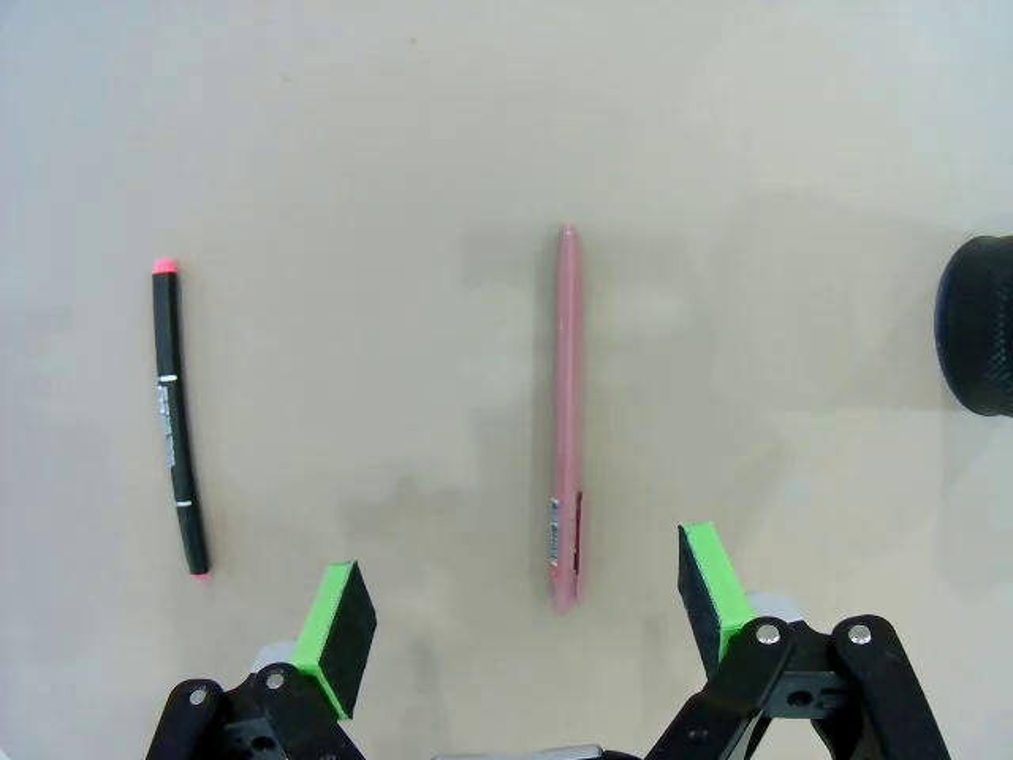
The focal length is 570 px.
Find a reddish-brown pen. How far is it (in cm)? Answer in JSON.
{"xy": [565, 420], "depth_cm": 20.5}
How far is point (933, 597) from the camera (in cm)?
21.1
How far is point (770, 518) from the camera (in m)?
0.210
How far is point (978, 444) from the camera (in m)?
0.202
